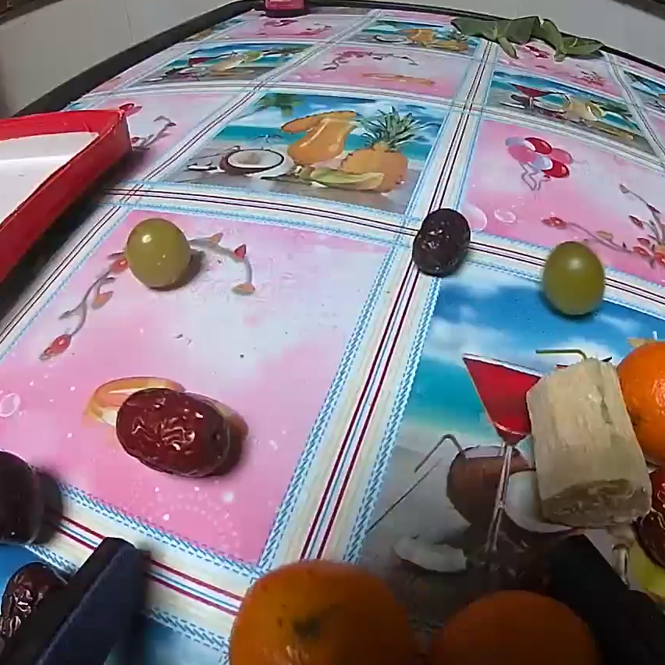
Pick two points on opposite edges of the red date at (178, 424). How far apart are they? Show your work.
Real size: about 2.1 cm
Edge pixels: (169, 473), (185, 392)
Size in the image = sqrt((185 - 169)^2 + (473 - 392)^2) = 83 px
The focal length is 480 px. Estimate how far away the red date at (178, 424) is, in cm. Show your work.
Depth = focal length * real size / size in the image = 480 * 2.1 / 83 = 12.1 cm
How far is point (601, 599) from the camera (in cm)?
8.2
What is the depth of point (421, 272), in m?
0.170
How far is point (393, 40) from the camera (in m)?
0.372
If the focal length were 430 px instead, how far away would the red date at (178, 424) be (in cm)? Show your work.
Depth = focal length * real size / size in the image = 430 * 2.1 / 83 = 10.9 cm
